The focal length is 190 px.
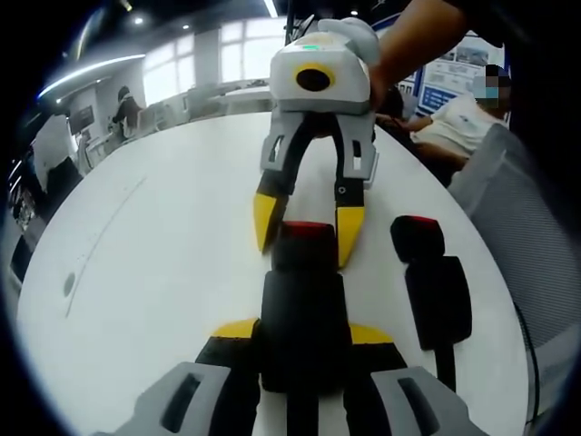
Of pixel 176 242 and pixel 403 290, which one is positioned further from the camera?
pixel 176 242

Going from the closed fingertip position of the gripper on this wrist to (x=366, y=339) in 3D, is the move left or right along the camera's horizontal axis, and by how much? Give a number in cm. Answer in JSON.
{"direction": "right", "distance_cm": 3.1}

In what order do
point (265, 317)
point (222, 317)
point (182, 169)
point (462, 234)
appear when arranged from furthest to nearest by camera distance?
1. point (182, 169)
2. point (462, 234)
3. point (222, 317)
4. point (265, 317)

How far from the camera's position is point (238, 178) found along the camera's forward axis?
260 mm

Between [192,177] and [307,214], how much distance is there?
0.201 meters

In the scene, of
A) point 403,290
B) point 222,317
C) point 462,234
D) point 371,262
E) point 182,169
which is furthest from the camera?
point 182,169

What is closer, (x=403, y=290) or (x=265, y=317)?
(x=265, y=317)

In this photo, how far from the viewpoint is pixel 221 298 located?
0.451 ft

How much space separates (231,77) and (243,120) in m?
4.459

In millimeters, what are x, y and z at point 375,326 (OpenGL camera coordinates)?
(58, -71, -126)

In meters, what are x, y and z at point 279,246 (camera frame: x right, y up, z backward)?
(-0.015, -0.010, -0.146)

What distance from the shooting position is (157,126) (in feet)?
9.110

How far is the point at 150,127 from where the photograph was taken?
8.528 ft

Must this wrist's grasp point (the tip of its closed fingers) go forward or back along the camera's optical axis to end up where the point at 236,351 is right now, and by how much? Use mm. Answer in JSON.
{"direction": "back", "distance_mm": 41}

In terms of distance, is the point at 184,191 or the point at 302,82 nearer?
the point at 302,82

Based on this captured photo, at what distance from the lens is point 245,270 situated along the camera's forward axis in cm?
15.7

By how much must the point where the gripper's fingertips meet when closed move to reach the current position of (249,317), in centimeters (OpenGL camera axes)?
(-4.0, -0.4, -1.3)

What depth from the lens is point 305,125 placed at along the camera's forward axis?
160mm

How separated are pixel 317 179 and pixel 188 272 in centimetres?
20.1

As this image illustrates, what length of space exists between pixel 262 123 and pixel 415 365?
612 millimetres

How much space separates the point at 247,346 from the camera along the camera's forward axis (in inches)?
3.12

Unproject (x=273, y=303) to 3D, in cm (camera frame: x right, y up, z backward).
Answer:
(-1.4, -4.0, -10.4)

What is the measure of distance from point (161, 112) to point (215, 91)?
1.345m

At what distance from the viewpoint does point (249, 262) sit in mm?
163

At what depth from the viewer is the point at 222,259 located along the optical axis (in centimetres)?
16.3

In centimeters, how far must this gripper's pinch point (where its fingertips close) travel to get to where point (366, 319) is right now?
5.0

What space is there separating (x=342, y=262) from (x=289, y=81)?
0.501ft
